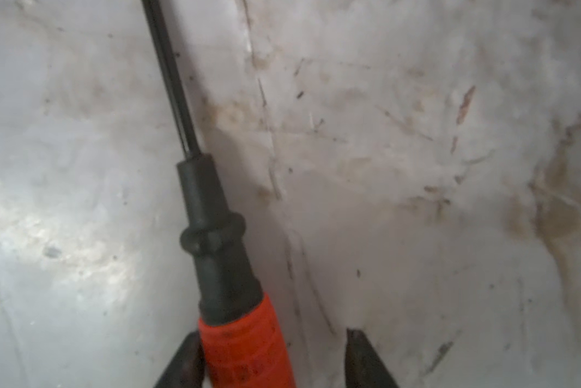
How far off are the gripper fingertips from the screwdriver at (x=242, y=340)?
1.9 cm
